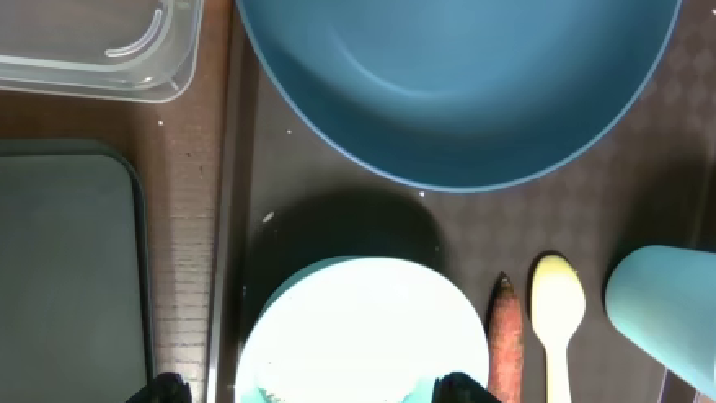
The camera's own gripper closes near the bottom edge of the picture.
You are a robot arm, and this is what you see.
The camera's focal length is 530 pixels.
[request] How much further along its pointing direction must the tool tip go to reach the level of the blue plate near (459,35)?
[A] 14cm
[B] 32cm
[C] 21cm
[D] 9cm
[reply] [C] 21cm
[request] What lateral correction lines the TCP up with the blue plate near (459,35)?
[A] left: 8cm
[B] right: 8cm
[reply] [B] right: 8cm
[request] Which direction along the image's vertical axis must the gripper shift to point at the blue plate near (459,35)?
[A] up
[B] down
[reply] [A] up
